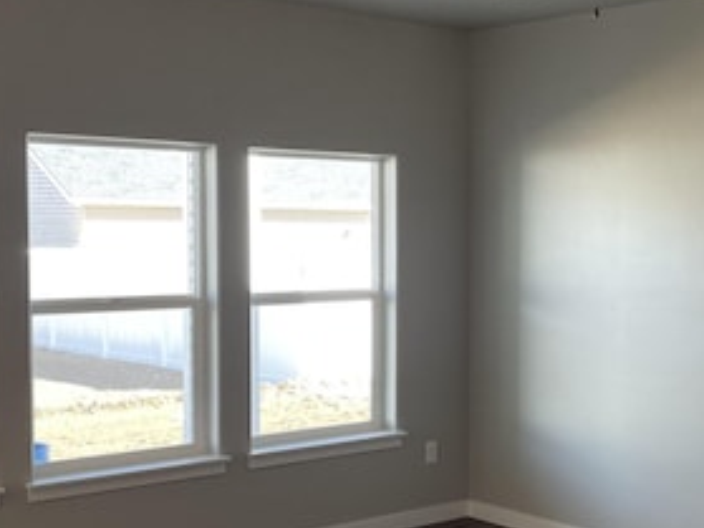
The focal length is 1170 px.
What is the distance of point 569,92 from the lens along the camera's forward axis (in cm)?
553

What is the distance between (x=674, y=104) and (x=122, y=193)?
2421 millimetres

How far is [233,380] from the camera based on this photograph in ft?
17.5

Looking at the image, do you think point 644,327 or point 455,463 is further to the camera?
point 455,463

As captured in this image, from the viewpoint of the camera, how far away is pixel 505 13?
18.2 feet

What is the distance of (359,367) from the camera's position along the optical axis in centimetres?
591

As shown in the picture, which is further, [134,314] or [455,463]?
[455,463]

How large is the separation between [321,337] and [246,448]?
0.70 metres

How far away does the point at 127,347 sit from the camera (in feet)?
16.9

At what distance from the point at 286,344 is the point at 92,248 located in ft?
3.51

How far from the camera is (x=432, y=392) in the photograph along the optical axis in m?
6.03

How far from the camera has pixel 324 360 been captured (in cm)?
578

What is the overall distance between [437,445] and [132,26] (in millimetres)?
2574

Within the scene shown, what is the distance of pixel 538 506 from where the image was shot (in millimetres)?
5767

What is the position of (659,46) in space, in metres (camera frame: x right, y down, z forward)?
(1.36, -0.96, 5.07)

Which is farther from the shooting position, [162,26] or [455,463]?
[455,463]

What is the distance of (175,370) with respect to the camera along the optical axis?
5.30 metres

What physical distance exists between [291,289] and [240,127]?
832 mm

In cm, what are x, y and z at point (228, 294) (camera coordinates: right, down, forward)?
(-54, 14, 532)

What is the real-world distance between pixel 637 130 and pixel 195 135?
196cm

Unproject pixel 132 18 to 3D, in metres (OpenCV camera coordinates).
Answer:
(-0.90, -1.01, 5.00)
